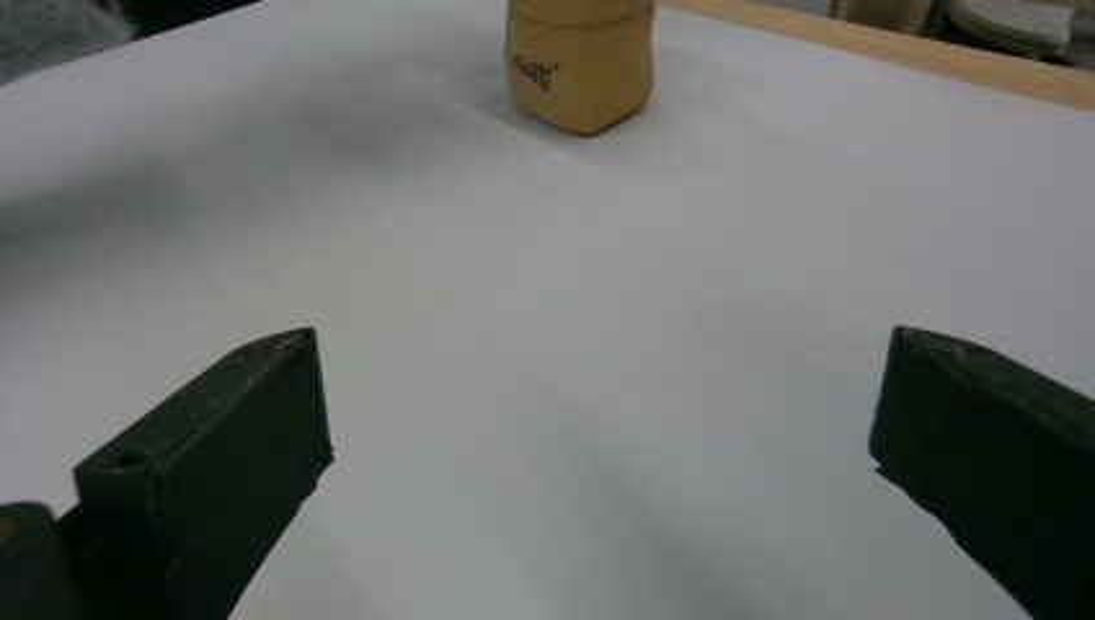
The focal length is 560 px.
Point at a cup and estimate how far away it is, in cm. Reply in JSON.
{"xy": [579, 63], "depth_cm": 27.5}
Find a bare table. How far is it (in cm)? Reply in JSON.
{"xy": [582, 388], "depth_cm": 18.9}
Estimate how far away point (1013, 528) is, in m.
0.07
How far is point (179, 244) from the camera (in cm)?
27.2
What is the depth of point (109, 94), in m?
0.41
